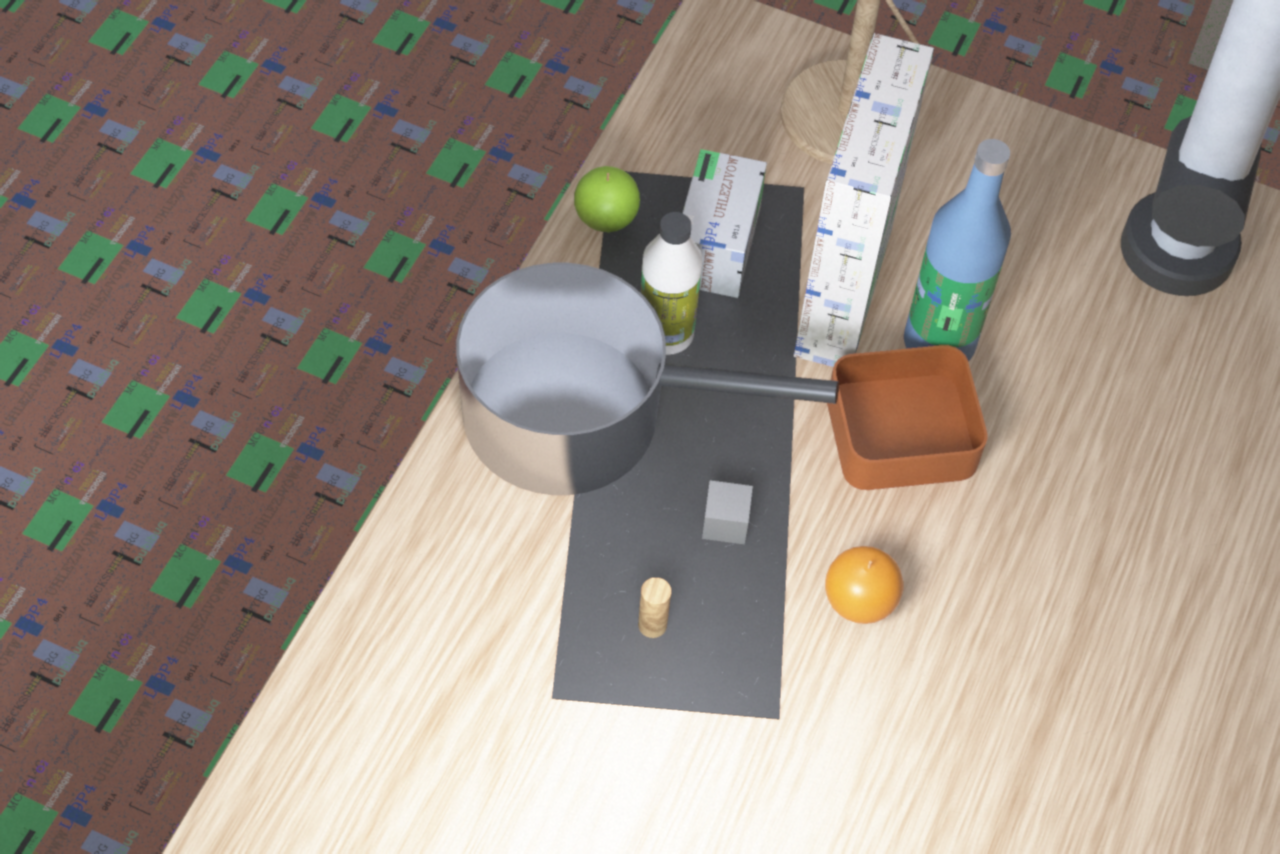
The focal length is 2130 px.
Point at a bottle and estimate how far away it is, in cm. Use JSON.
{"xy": [962, 259], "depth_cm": 202.7}
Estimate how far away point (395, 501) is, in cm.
207.1
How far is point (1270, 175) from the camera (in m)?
3.188
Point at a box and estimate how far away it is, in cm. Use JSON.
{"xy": [724, 216], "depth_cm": 217.5}
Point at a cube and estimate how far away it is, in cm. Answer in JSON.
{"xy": [727, 512], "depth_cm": 203.0}
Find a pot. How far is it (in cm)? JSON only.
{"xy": [578, 378], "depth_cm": 214.9}
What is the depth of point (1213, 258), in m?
2.231
